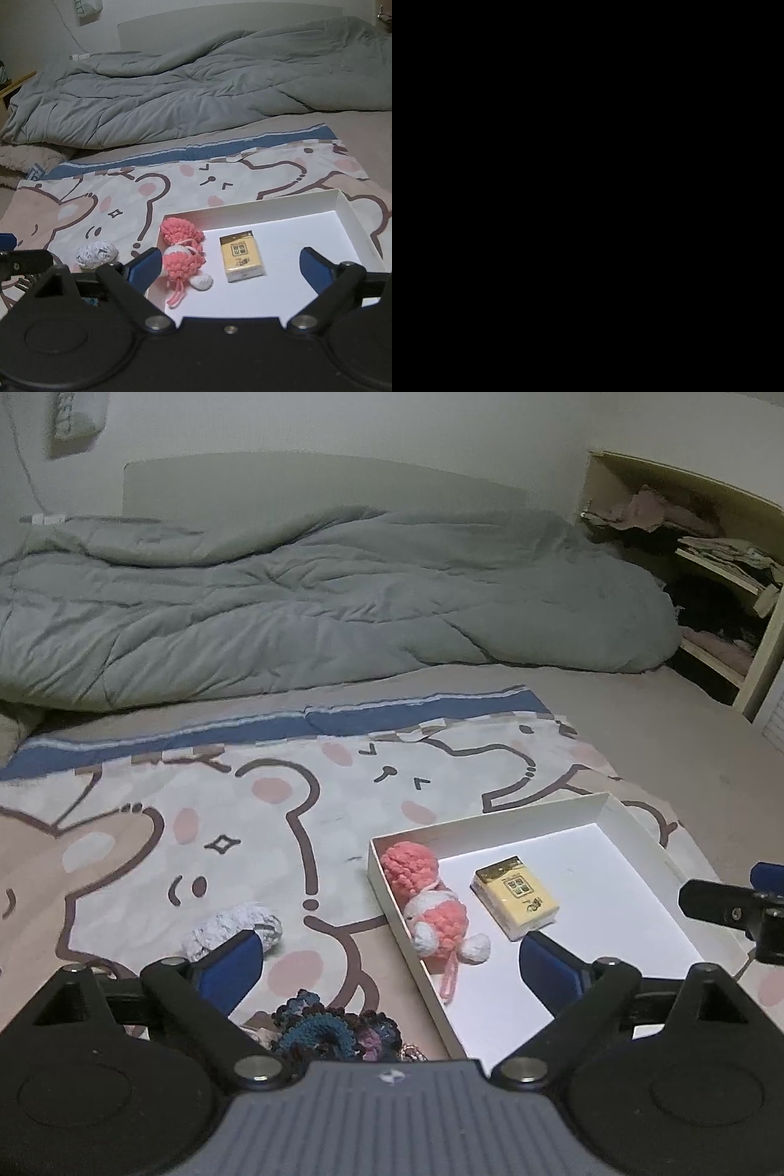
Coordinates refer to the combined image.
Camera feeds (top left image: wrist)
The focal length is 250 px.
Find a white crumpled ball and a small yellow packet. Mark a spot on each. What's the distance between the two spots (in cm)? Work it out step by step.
White crumpled ball: pixel (97, 252), depth: about 37.5 cm
Small yellow packet: pixel (243, 256), depth: about 35.6 cm
Difference in the image plane: about 25.0 cm
Depth difference = 37.5 - 35.6 = 1.9 cm
Straight-line distance = sqrt(difference in the image plane^2 + depth difference^2) = sqrt(25.0^2 + 1.9^2) = 25.1 cm
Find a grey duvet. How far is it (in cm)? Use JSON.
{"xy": [213, 79], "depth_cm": 84.6}
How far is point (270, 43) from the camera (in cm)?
90.3
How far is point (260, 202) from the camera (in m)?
0.421
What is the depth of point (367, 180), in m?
0.468
